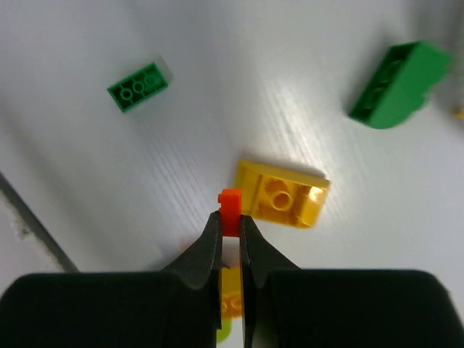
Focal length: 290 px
Suppose a calibration error shifted a marker from the small red-orange plastic brick seen at (229, 199) to the small green brick seen at (146, 83). In which direction is the shift, right or left?
left

A box must be placed so both the small red-orange plastic brick seen at (229, 199) and the small green brick seen at (146, 83) are to its left in the image. Which one should it sit just beside, the small green brick seen at (146, 83) or the small red-orange plastic brick seen at (229, 199)?
the small red-orange plastic brick

